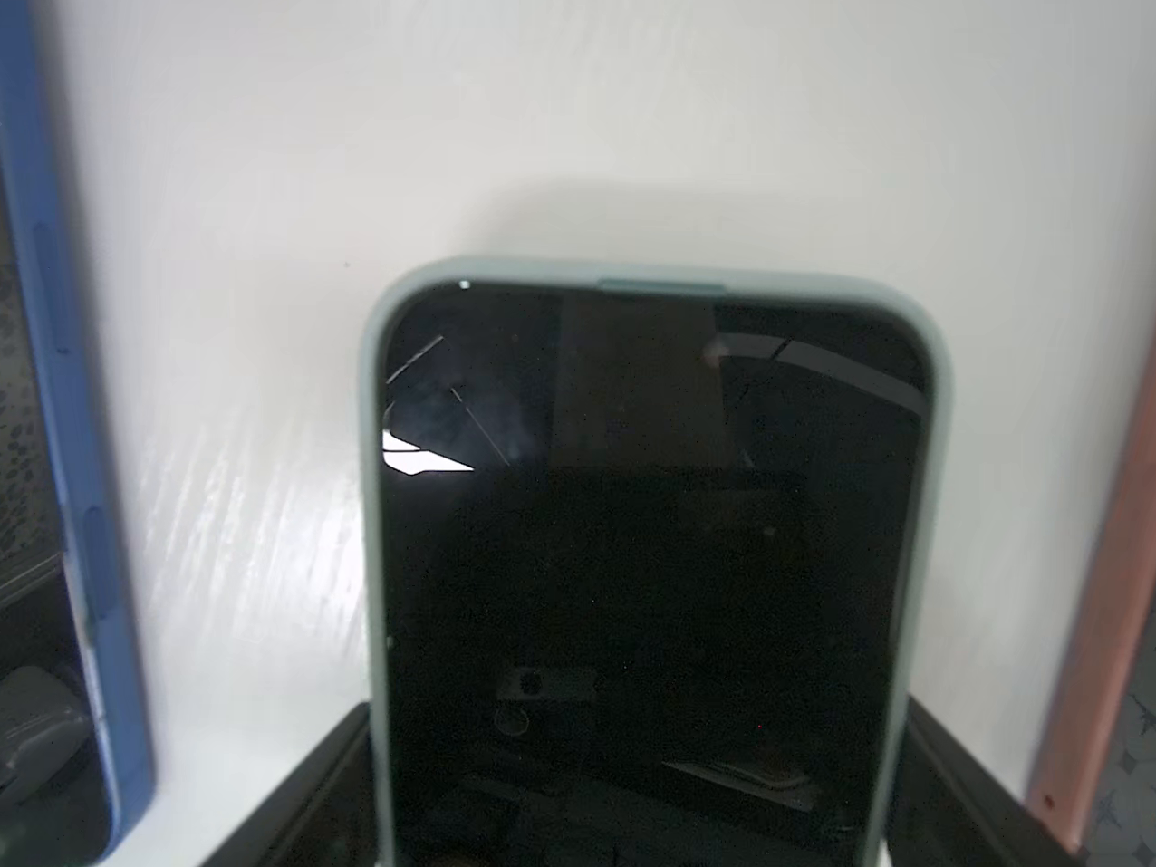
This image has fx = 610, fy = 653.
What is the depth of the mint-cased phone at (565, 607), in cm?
8.2
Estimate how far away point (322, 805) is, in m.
0.075
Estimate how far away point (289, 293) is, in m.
0.097
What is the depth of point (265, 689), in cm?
10.6
